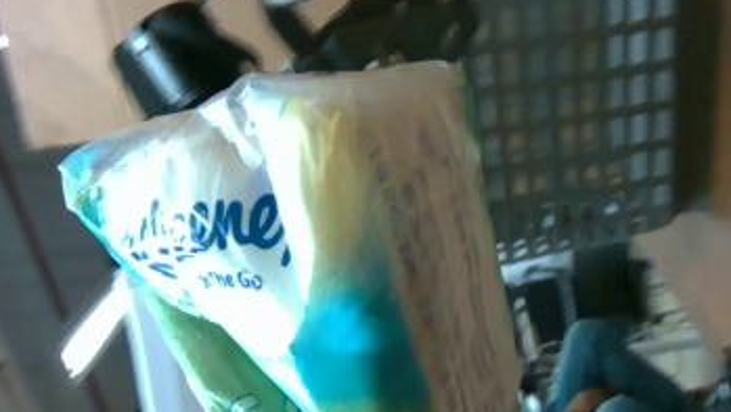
* **less depth (the pack seen at (323, 285) vs the surface at (57, 272)):** The pack seen at (323, 285)
* **the surface at (518, 182) distance from lens:** 62.0cm
* **deeper object, the surface at (367, 304) vs the surface at (591, 78):** The surface at (591, 78)
* **depth of the surface at (311, 392):** 7.3cm
* **lens-to-surface at (585, 235) distance:** 64.2cm
